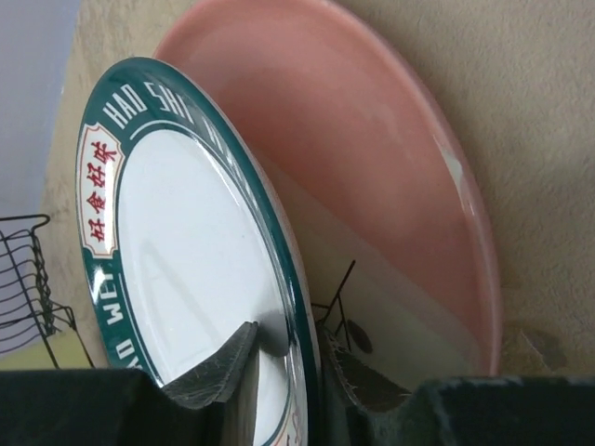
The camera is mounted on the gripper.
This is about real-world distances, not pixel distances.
How far would I have to move to get from the spot at pixel (539, 32) to the spot at pixel (567, 32) in a straight line?
approximately 0.5 cm
what depth is the spot at pixel (254, 74) at
approximately 15.0 cm
Guess how far the spot at pixel (539, 32) is from the lens.
approximately 8.9 cm
